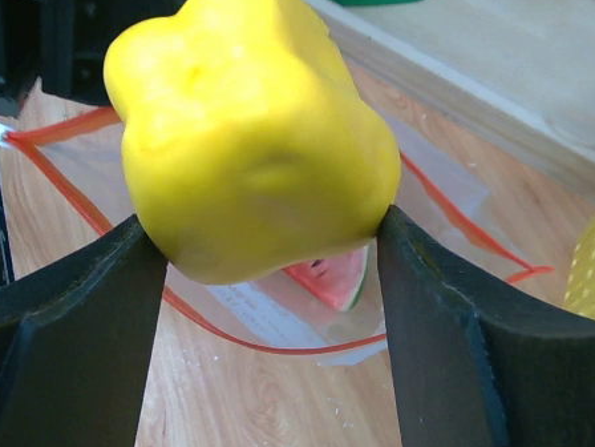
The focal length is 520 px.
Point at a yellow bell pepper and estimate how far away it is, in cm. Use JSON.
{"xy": [260, 165], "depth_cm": 10.3}
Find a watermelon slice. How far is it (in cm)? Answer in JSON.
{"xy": [334, 280], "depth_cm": 41.1}
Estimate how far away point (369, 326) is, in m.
0.41
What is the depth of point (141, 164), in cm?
10.4
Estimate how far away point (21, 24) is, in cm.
16.7
